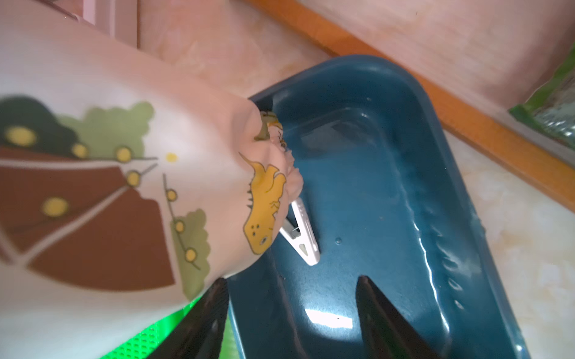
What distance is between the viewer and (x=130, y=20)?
0.248 m

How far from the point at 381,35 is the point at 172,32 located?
240 millimetres

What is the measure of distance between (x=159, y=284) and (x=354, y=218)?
0.157 meters

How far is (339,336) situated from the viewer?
0.194m

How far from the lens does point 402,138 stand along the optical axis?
0.164 meters

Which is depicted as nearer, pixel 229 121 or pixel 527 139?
pixel 229 121

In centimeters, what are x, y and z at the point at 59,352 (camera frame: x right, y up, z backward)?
(-6.2, -4.3, -5.8)

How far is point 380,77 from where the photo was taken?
140 millimetres

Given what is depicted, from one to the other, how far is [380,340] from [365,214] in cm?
11.8

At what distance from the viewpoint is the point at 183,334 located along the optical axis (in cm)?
6.5

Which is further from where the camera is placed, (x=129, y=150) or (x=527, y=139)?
(x=527, y=139)

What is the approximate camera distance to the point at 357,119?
0.620 feet

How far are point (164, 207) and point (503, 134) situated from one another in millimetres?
215

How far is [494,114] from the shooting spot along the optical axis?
159 millimetres

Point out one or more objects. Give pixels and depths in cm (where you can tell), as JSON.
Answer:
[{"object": "cream jacket", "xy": [185, 122], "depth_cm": 7.4}, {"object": "pale worktop", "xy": [535, 249]}, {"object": "white clothespin", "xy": [304, 236], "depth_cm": 18.6}, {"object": "dark blue tray", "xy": [439, 173], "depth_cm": 12.8}, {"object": "orange wooden rail", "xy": [471, 122], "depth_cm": 15.0}]

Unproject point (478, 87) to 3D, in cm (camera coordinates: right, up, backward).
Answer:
(15.5, 6.9, -16.2)

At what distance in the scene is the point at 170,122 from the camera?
71mm

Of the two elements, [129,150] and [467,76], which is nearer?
[129,150]
